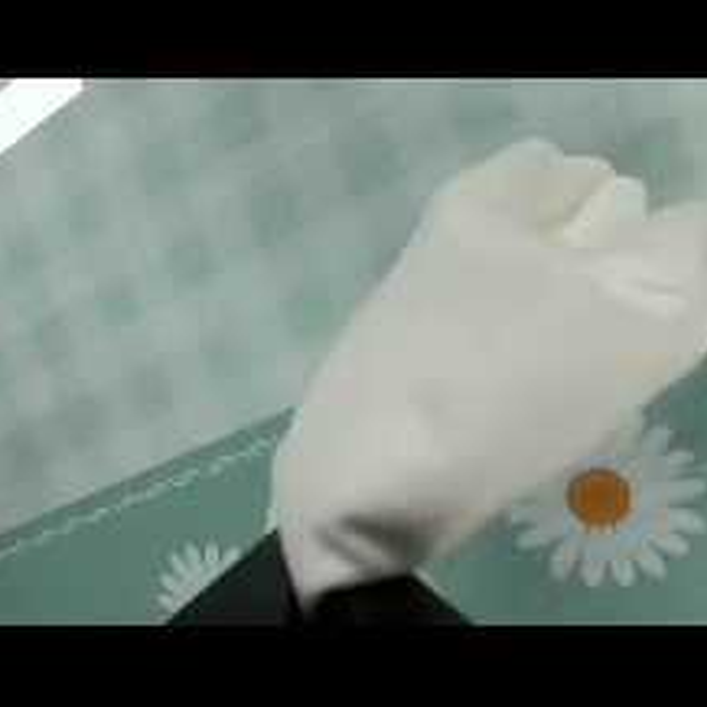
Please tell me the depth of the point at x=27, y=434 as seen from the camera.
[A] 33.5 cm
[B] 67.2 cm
B
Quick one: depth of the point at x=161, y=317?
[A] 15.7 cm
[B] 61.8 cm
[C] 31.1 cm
B
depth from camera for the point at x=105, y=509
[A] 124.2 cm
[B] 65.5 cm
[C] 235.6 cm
B
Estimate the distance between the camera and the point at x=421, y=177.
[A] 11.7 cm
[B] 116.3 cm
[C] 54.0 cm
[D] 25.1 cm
C
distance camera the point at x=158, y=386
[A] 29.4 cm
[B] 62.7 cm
B
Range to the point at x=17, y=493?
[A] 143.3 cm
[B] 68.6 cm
B
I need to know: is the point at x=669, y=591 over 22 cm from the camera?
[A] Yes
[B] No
A
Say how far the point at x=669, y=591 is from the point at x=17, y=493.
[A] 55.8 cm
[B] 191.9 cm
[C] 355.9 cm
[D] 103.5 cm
A
